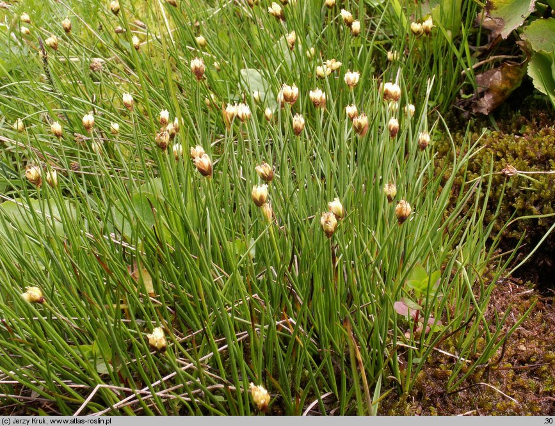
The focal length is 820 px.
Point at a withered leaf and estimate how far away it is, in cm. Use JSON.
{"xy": [497, 86], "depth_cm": 43.9}
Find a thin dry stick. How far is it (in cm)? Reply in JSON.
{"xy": [166, 378], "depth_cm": 29.9}
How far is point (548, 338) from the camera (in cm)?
34.7
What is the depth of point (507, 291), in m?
0.369
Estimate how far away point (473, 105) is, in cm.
44.8
